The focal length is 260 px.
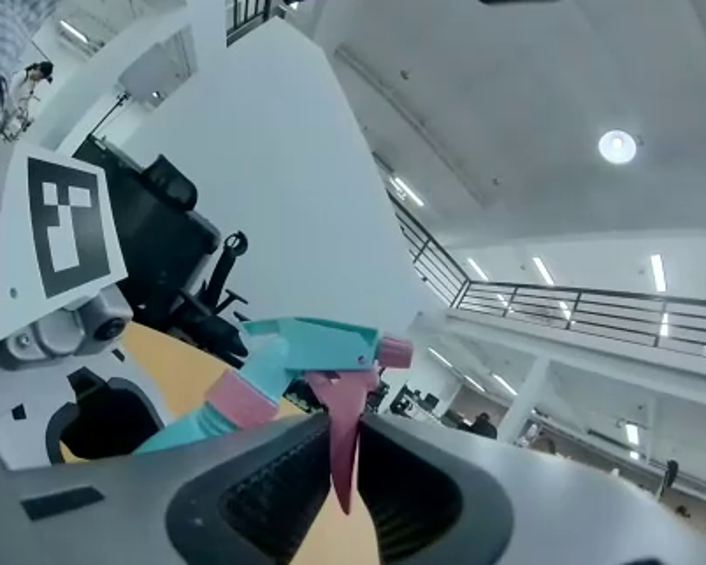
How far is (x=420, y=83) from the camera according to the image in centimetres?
347.8

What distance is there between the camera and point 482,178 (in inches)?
166.44

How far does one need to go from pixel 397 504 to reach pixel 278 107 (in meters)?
2.920

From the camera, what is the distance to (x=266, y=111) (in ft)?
7.287

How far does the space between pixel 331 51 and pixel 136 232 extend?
13.917 feet

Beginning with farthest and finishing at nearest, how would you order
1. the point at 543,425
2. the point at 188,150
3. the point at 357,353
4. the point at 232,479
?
1. the point at 543,425
2. the point at 188,150
3. the point at 357,353
4. the point at 232,479

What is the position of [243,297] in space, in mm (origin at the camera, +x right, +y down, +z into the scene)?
(-1004, 135, 2314)

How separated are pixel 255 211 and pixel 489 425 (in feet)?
9.251

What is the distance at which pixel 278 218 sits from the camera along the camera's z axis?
2.374m

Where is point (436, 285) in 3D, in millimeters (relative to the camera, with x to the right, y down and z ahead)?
(1545, 46, 4809)

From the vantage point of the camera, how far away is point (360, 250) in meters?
2.839

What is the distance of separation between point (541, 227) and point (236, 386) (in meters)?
5.132

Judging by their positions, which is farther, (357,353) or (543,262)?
(543,262)

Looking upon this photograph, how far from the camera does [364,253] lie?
286.5 centimetres

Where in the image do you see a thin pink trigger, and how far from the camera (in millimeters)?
[345,443], 98 millimeters

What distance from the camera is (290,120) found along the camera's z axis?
2.334 m

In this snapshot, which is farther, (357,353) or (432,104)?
(432,104)

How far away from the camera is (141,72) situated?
1.222 metres
